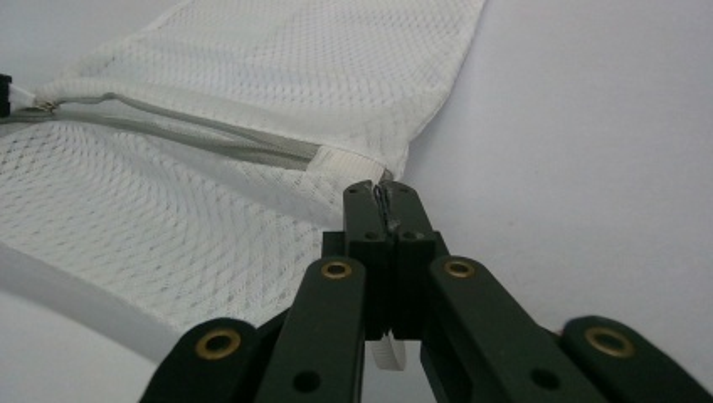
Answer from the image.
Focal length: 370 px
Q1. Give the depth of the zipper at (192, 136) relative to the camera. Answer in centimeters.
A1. around 21.2cm

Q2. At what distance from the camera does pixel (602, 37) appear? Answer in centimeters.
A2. around 23.7cm

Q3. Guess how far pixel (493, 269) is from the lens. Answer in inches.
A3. around 5.8in

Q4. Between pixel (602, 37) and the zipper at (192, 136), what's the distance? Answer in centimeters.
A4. around 26.7cm

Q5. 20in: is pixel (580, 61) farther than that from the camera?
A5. no

